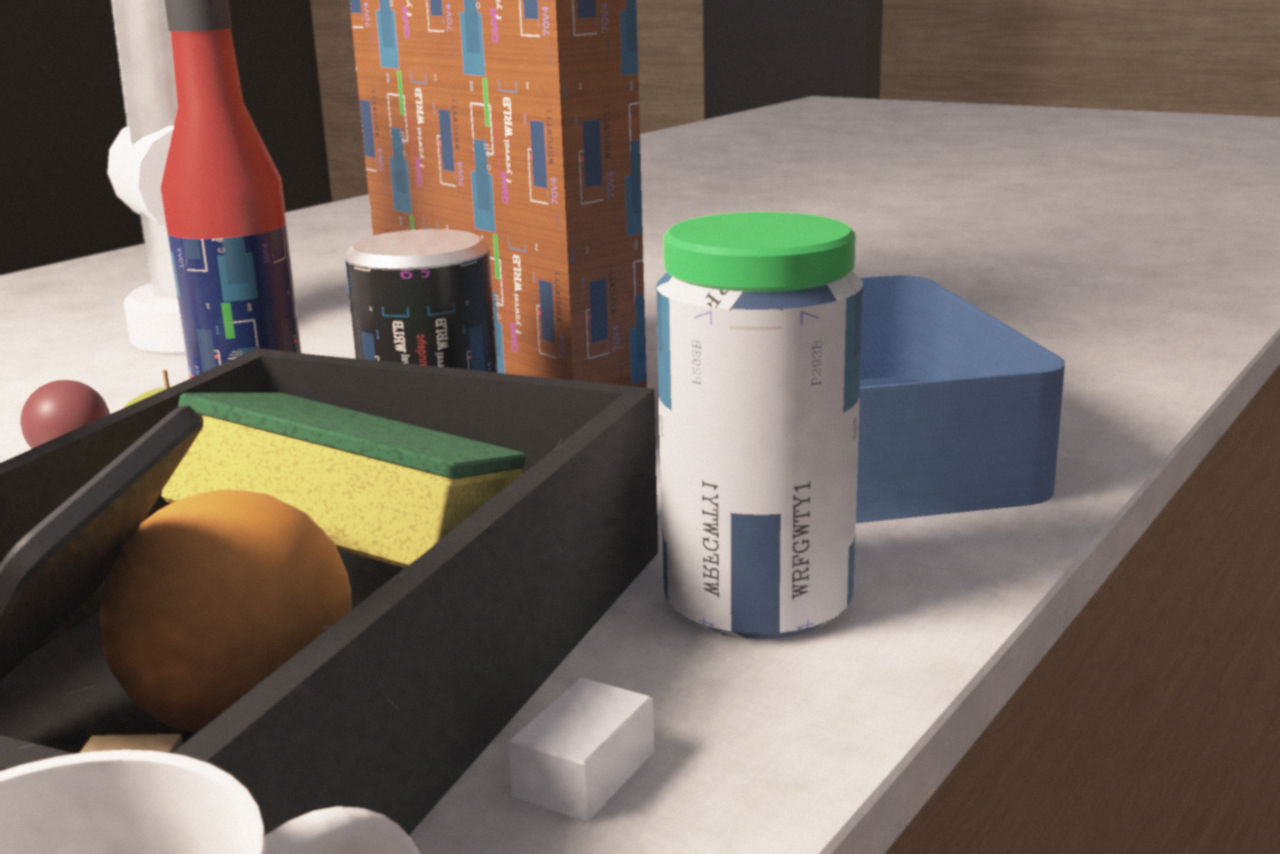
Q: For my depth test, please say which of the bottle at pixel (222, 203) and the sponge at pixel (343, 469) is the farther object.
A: bottle
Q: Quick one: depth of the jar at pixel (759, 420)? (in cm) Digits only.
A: 46.7
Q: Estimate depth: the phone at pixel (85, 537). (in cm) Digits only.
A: 34.8
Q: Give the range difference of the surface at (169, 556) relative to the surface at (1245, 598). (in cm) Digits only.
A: -195.1
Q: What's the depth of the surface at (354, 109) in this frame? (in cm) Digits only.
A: 479.6
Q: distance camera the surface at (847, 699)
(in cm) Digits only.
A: 46.3
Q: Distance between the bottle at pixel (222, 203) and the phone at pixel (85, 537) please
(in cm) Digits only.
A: 34.8
